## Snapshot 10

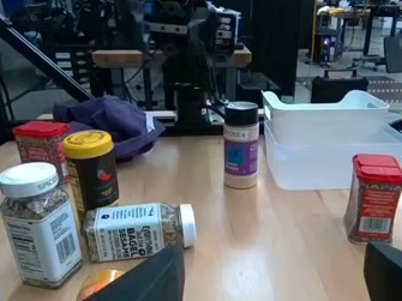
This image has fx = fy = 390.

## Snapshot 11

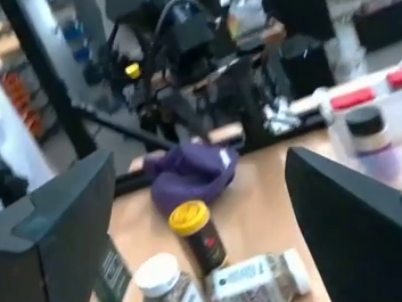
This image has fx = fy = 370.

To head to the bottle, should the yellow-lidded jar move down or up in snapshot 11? down
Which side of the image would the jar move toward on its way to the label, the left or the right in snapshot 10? right
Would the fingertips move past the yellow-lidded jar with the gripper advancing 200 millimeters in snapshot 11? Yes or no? no
